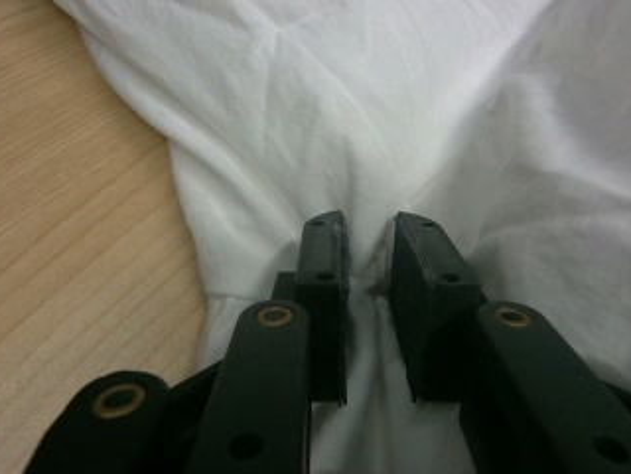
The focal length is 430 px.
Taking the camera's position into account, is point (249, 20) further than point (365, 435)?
Yes

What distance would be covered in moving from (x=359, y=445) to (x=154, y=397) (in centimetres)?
4.1

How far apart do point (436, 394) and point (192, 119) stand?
0.308 ft

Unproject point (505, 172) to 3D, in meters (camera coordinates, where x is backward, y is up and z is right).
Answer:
(-0.112, 0.017, 0.051)

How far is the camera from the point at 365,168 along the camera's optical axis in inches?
4.17

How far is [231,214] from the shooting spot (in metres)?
0.10

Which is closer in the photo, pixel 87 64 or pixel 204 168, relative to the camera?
pixel 204 168

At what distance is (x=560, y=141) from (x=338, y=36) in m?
0.07

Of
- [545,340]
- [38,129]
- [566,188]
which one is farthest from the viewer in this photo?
[38,129]

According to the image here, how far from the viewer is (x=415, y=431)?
0.259ft

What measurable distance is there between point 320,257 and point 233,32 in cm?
8.1

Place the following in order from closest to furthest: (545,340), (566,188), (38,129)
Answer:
(545,340), (566,188), (38,129)

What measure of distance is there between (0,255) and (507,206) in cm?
13.5

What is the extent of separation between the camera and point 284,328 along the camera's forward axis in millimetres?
69

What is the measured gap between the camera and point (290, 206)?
0.338ft

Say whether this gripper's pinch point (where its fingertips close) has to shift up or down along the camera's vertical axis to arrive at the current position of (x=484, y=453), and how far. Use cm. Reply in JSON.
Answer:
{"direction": "down", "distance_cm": 2.8}

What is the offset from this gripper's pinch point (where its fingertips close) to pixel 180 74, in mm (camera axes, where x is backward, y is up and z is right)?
(-9, 54, -51)

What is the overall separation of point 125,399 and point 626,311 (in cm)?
9.5

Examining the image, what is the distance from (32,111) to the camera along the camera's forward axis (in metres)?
0.14

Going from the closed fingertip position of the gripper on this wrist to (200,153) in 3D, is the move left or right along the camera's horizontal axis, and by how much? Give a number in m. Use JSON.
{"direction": "left", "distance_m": 0.043}

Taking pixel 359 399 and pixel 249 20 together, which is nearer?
pixel 359 399

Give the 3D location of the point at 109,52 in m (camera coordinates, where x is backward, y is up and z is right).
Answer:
(-0.134, 0.057, -0.064)

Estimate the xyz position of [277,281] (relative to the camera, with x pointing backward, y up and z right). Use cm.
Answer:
(-8.9, -0.9, -0.8)

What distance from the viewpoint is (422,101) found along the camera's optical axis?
134 mm

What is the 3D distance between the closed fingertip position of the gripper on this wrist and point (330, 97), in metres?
0.05

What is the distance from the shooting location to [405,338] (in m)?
0.09

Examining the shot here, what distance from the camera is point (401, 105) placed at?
0.13 metres
